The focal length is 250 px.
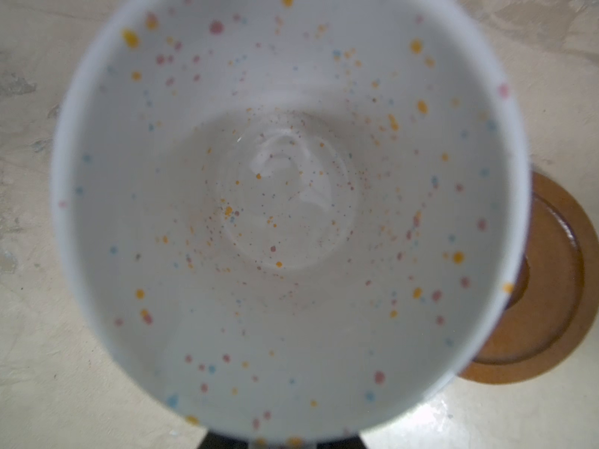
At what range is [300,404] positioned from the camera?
58 mm

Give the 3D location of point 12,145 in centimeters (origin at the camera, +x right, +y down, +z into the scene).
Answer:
(-18.3, -4.7, 14.7)

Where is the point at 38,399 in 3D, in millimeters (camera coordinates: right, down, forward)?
(-167, 105, 154)

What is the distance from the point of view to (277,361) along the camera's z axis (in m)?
0.068

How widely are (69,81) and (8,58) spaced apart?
0.043 metres

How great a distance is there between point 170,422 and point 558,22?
31.6cm

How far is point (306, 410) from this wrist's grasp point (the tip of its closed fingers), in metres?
0.041

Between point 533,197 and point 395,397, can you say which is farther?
point 533,197

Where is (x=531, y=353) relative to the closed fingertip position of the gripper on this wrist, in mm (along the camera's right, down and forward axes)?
(131, 16, 50)

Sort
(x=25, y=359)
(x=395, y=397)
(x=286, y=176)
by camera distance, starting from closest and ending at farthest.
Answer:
(x=395, y=397) < (x=286, y=176) < (x=25, y=359)

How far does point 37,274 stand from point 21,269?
0.037ft

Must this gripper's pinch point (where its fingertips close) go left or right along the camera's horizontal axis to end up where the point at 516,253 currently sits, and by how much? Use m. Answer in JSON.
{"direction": "right", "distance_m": 0.046}

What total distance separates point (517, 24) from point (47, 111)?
0.284 metres

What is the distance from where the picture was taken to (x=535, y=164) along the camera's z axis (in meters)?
0.151

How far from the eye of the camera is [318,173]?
12.9cm

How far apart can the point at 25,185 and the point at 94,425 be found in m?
0.149

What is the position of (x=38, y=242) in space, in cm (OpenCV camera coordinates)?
(-16.6, 1.1, 14.9)

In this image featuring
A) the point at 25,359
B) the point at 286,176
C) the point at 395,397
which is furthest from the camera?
the point at 25,359

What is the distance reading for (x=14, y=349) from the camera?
0.152 metres

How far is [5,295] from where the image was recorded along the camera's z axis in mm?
151

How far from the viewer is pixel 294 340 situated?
7.6cm

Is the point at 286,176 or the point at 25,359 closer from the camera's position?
the point at 286,176

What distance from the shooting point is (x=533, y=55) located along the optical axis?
0.148 metres

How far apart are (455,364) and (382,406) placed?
0.016 meters

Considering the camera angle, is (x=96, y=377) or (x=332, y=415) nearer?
(x=332, y=415)

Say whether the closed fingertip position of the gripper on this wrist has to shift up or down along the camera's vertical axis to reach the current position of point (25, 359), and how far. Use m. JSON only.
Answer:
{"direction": "down", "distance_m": 0.033}

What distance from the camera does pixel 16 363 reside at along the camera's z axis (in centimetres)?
15.3
